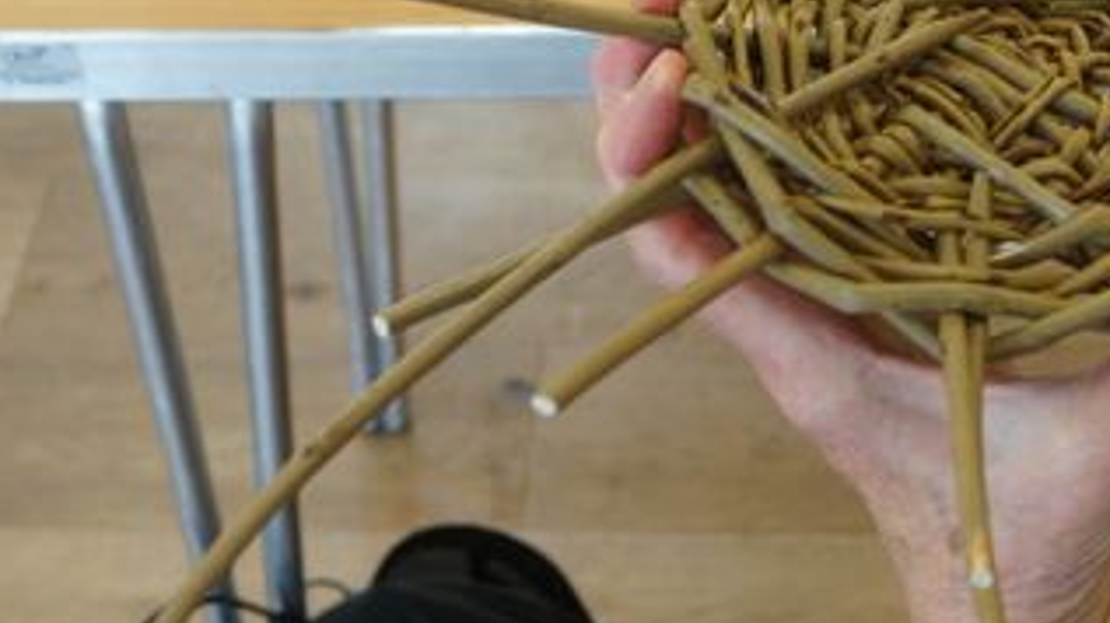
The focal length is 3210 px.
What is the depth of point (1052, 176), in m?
0.853
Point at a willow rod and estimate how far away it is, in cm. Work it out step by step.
Pixel: (656, 323)
Opposite edges: (533, 411), (779, 239)
Apparent size = sqrt((779 - 533)**2 + (411 - 239)**2) = 300 px
Physical size ~ 7.1 cm
Distance from the camera = focal length * physical size / apparent size = 3210 * 7.1 / 300 = 76.0 cm
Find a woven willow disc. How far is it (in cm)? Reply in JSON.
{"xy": [964, 127], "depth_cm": 85.8}
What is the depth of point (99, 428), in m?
1.903
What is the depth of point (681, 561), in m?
1.848
